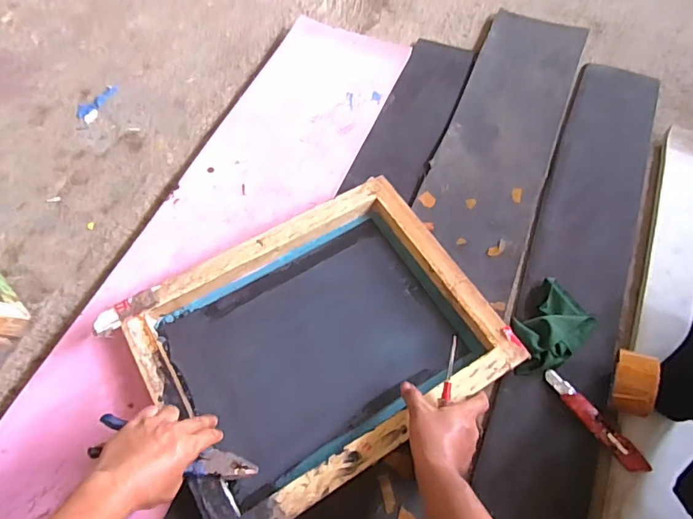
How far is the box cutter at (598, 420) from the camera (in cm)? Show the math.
Opposite edges: (546, 370), (644, 472)
Physical span across the view ~ 19.8 cm
Apparent span = sqrt((644 - 546)**2 + (472 - 370)**2) = 141 px
Focal length ~ 480 px
Depth = focal length * physical span / apparent span = 480 * 19.8 / 141 = 67.4 cm
